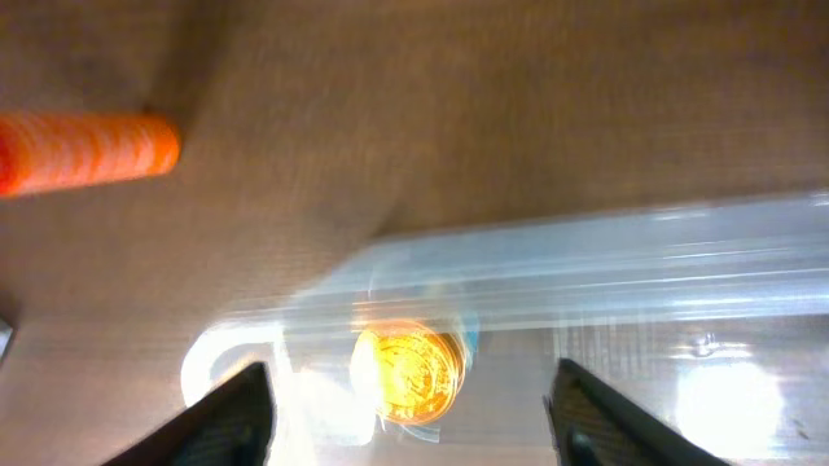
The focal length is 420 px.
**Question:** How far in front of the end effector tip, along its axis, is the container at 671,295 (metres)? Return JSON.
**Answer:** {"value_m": 0.073}

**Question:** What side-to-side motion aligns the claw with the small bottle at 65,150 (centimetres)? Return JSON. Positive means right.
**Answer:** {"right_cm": -12.8}

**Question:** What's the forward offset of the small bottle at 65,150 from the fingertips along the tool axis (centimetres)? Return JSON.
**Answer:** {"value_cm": 7.9}

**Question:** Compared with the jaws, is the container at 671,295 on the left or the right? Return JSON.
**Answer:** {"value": "right"}

